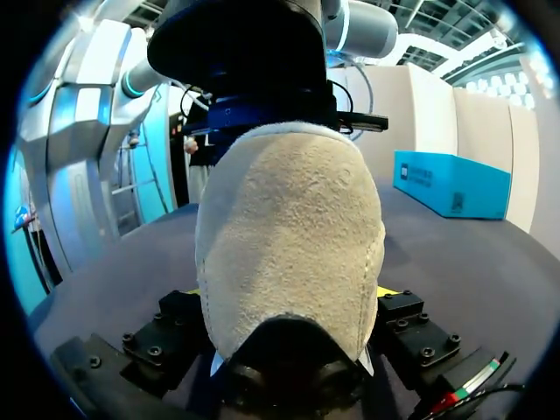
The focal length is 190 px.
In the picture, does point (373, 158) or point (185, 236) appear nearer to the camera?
point (185, 236)

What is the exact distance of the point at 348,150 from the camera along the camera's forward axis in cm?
6.0

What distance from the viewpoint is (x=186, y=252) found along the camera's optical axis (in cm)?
21.6

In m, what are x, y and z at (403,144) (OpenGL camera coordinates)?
(1.032, 0.653, -1.388)

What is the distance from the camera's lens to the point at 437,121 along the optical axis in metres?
1.218

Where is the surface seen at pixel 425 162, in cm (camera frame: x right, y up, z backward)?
(35.3, 14.1, -38.0)

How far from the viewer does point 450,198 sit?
0.293 metres

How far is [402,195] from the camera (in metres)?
0.497

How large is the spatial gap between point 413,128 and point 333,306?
5.984ft

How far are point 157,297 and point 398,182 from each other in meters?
0.713

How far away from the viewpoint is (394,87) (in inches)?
48.85

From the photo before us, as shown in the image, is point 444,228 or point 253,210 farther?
point 444,228

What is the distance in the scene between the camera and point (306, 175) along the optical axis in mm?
55

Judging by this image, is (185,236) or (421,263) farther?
(185,236)

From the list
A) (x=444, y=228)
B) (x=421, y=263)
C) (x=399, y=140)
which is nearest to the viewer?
(x=421, y=263)

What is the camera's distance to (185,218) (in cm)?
34.2

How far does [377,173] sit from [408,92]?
2.972ft

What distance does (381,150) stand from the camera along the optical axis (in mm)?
1563

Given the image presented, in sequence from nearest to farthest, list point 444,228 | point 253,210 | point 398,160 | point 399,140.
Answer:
point 253,210, point 444,228, point 398,160, point 399,140

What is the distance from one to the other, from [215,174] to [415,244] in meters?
0.266

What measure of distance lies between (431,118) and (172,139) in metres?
3.303

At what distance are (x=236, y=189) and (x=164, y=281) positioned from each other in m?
0.175

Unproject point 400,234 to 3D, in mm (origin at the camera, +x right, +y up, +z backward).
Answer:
(170, -31, -253)
